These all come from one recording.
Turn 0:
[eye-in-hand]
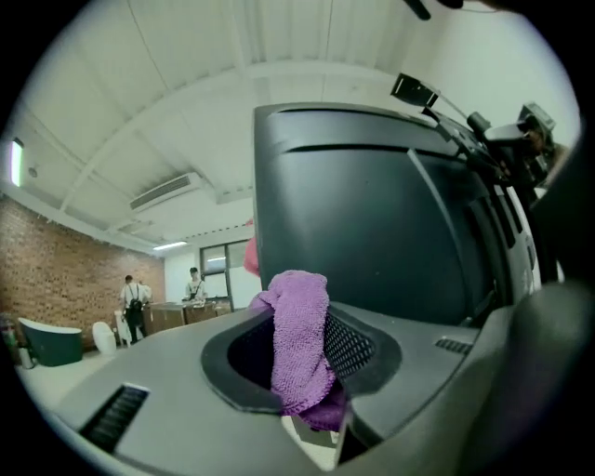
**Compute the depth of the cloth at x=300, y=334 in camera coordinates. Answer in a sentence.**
The cloth at x=300, y=334 appears at a camera distance of 8.2 cm.

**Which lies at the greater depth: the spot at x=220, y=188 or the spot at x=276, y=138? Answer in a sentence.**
Between the spot at x=220, y=188 and the spot at x=276, y=138, the one lying at greater depth is the spot at x=220, y=188.

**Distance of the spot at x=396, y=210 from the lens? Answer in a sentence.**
The range from the camera to the spot at x=396, y=210 is 17.2 cm.

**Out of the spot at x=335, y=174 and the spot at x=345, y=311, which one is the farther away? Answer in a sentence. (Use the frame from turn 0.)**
Ranking the spot at x=335, y=174 and the spot at x=345, y=311 by depth, the farther comes out as the spot at x=335, y=174.

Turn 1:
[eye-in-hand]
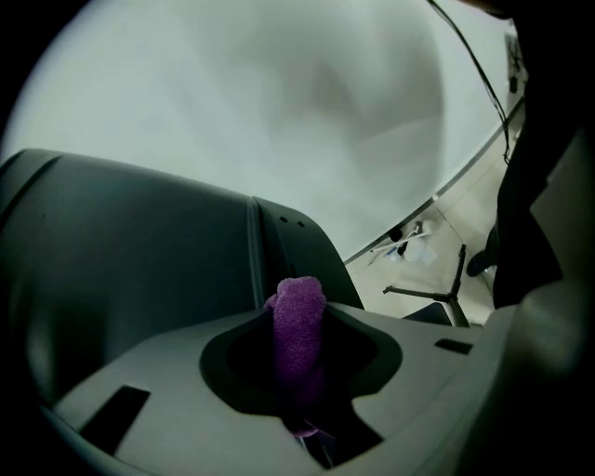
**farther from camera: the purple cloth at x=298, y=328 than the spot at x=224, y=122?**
no

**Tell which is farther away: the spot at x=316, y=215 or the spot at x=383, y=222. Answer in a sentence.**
Between the spot at x=316, y=215 and the spot at x=383, y=222, the object deeper in the scene is the spot at x=383, y=222.

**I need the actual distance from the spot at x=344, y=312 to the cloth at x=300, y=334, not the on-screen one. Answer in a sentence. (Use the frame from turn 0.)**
The estimated distance from the cloth at x=300, y=334 to the spot at x=344, y=312 is 3.3 cm.

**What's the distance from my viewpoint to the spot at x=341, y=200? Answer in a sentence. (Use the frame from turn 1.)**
The distance between the lens and the spot at x=341, y=200 is 53.3 cm.

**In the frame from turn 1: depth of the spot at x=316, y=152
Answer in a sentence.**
The depth of the spot at x=316, y=152 is 35.1 cm.

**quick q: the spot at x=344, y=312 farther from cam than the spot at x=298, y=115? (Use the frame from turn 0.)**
no

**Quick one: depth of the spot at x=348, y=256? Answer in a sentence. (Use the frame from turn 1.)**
From where the picture was taken, the spot at x=348, y=256 is about 104.1 cm away.

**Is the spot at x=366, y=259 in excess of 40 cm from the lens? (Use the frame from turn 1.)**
yes

